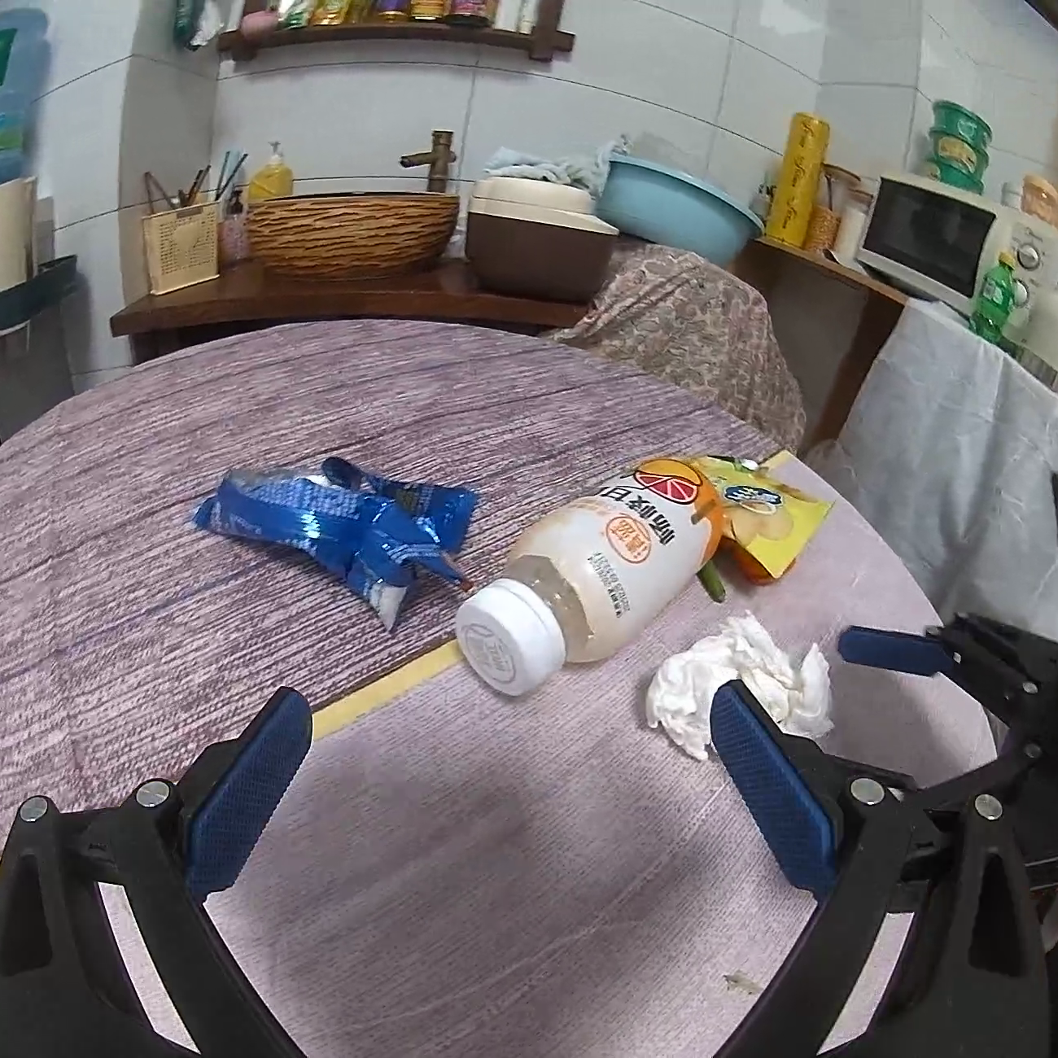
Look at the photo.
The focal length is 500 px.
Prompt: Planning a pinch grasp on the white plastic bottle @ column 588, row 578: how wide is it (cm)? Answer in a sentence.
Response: Side to side, the width of the white plastic bottle @ column 588, row 578 is about 5.6 cm.

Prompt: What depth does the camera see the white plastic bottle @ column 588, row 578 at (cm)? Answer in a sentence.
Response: The range from the camera to the white plastic bottle @ column 588, row 578 is 16.9 cm.

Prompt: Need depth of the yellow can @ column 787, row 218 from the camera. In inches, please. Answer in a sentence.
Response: The camera sees the yellow can @ column 787, row 218 at a depth of 32.2 in.

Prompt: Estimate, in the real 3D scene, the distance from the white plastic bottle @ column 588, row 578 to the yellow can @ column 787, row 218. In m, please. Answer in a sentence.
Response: A straight line from the white plastic bottle @ column 588, row 578 to the yellow can @ column 787, row 218 would be 1.157 m long.

